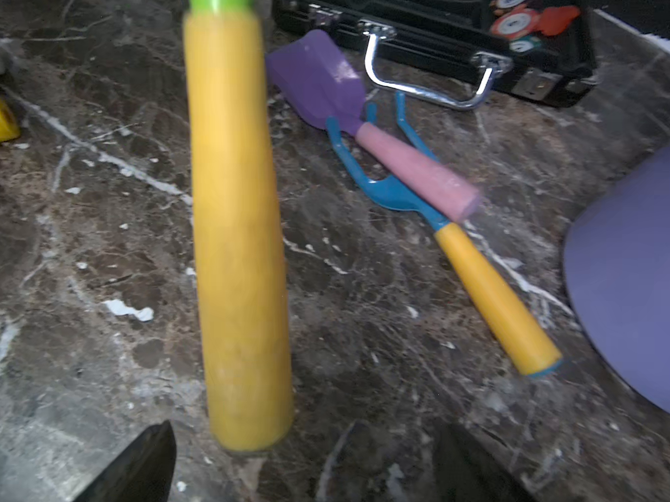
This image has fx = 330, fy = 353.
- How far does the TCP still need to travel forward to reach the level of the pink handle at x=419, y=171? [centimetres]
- ~16.9 cm
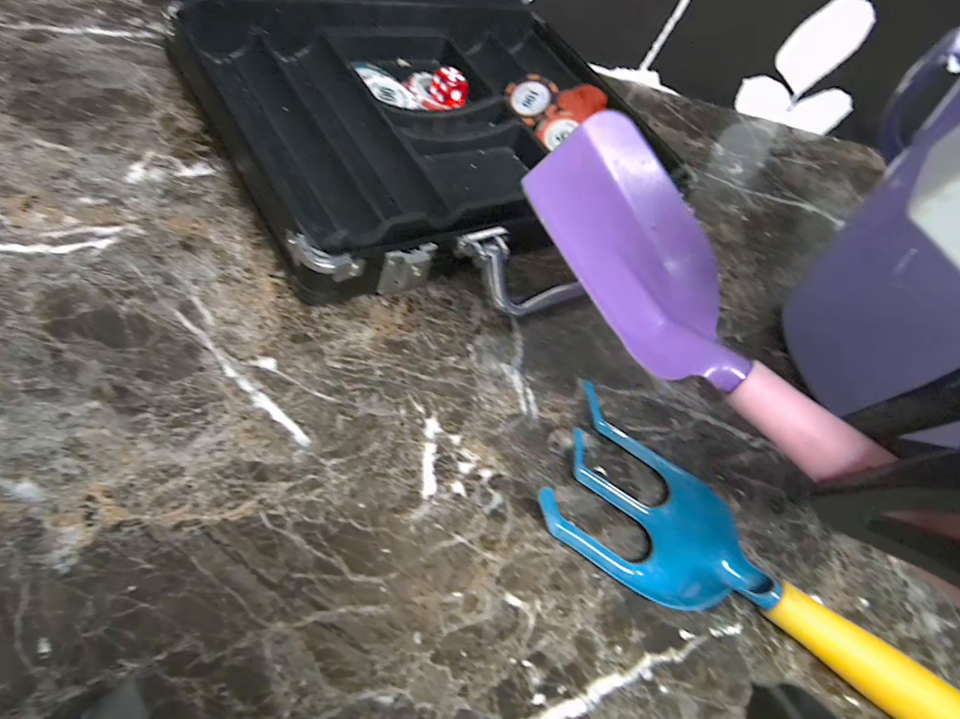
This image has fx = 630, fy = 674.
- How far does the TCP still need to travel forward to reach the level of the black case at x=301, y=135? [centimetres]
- ~29.0 cm
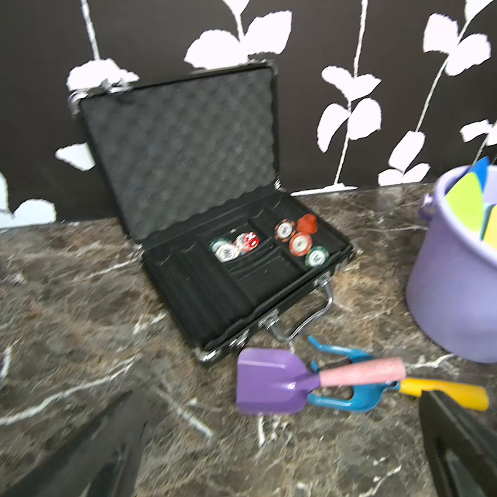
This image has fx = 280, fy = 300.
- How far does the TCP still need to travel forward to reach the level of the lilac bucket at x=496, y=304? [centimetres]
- ~17.4 cm
